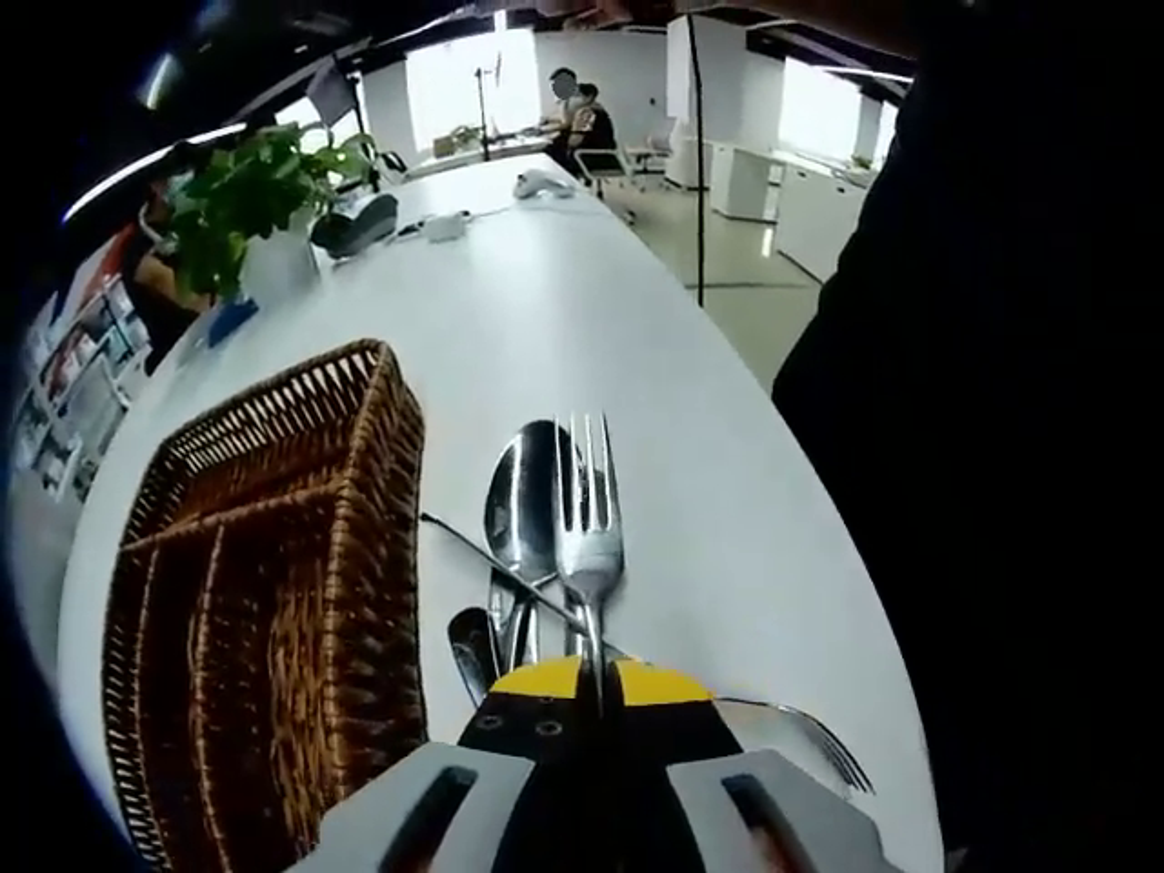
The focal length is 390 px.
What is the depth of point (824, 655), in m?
0.123
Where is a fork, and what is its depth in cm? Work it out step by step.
Position in the image: (588, 517)
Edges: (557, 564), (623, 561)
Apparent span = √((623 - 557)² + (564 - 561)²) = 66 px
Real span ≈ 2.5 cm
Depth = focal length × real span / apparent span = 390 × 2.5 / 66 = 14.8 cm
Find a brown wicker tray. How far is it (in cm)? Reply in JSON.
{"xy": [310, 473], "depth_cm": 17.8}
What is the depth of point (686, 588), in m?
0.146
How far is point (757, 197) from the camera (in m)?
2.504
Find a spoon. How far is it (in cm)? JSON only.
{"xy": [519, 519], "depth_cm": 15.5}
